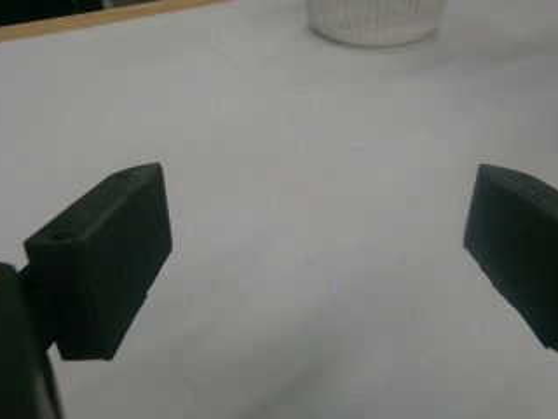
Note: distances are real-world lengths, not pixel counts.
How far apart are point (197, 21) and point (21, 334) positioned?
14.48 inches

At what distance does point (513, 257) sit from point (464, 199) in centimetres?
12.3

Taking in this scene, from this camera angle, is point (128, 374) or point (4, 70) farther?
point (4, 70)

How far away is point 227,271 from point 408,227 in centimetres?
8.9

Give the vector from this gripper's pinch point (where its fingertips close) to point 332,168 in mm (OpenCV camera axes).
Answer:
(19, -19, 106)

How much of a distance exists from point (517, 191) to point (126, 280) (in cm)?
8.8

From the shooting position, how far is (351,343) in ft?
0.465

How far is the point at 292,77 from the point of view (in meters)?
0.287

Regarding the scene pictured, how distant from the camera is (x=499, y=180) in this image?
86mm

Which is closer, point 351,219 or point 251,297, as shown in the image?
point 251,297

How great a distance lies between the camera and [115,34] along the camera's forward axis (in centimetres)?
34.4

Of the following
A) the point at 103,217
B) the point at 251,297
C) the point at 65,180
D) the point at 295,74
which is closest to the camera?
the point at 103,217

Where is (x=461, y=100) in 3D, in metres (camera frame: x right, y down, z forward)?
(0.131, -0.079, 0.264)

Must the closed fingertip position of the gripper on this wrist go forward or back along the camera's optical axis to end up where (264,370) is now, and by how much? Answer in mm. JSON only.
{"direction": "forward", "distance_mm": 28}

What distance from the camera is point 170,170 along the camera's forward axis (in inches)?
8.36

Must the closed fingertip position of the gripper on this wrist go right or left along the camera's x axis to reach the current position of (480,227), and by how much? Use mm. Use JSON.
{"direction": "right", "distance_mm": 40}

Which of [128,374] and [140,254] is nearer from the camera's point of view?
[140,254]

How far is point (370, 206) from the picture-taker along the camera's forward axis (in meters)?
0.192

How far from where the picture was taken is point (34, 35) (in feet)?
1.198

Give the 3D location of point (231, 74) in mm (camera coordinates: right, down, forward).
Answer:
(-36, -103, 291)

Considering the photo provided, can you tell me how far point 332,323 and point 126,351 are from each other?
77mm

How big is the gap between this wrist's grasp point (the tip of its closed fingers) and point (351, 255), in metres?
0.071

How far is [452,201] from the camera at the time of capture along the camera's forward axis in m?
0.194

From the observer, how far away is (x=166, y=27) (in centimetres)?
35.6

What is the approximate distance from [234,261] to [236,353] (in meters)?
0.042

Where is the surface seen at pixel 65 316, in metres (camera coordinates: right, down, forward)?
(-0.040, 0.020, 0.073)

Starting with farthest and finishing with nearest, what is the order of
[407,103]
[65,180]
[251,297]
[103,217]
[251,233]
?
[407,103], [65,180], [251,233], [251,297], [103,217]
